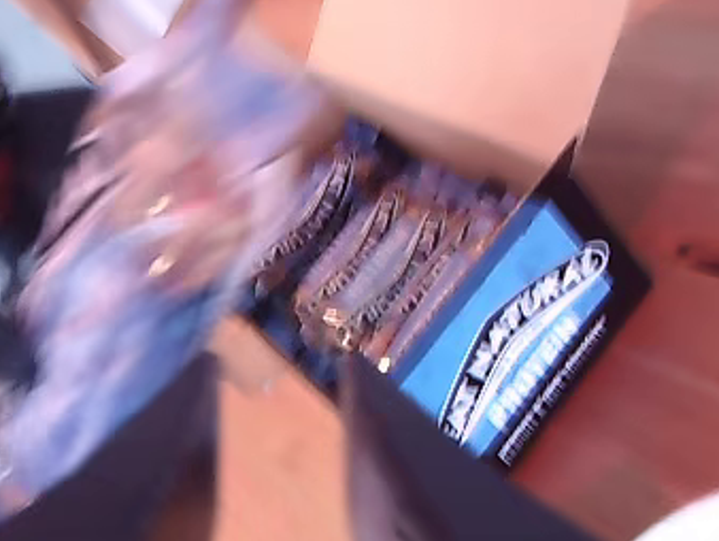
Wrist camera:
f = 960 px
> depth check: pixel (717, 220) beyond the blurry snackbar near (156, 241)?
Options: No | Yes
Yes
